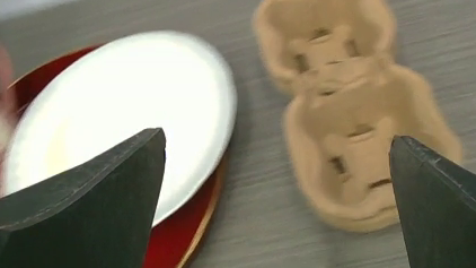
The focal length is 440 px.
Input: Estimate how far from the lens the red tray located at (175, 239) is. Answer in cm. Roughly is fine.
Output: 34
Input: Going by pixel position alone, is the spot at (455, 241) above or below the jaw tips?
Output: below
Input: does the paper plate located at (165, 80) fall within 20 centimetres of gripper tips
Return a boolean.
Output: false
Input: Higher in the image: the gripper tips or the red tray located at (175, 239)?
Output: the gripper tips
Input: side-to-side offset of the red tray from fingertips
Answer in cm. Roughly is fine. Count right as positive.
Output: -8
